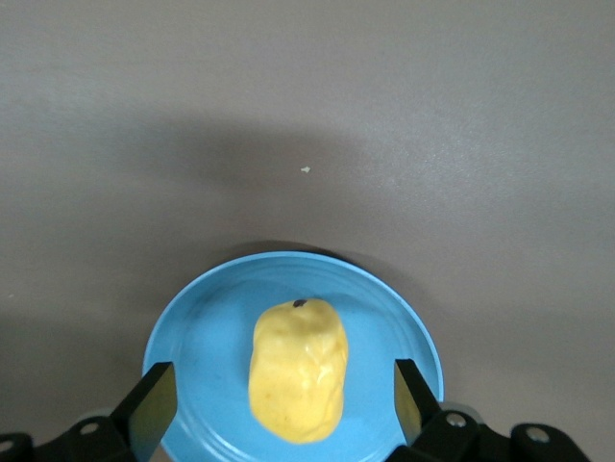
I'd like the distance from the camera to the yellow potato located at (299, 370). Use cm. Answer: Somewhere near 21.4cm.
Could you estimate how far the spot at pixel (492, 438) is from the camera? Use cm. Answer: It's roughly 10.3cm from the lens.
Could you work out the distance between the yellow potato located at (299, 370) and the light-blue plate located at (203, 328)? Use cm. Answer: Close to 8.3cm.
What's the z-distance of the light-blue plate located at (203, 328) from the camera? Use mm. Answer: Somewhere near 260mm.
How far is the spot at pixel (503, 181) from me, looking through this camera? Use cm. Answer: Somewhere near 23.5cm.
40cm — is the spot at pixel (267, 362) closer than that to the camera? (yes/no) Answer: yes
